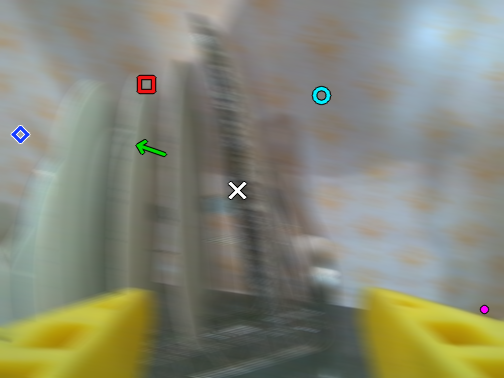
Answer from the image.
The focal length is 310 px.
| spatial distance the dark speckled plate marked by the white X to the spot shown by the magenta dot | 24.9 inches |
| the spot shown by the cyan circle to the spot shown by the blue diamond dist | 23.3 inches |
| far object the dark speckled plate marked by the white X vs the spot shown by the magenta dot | the spot shown by the magenta dot |
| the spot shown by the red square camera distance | 8.7 inches |
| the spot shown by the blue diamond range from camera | 24.0 inches |
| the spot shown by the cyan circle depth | 16.5 inches |
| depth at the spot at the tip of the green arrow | 7.4 inches |
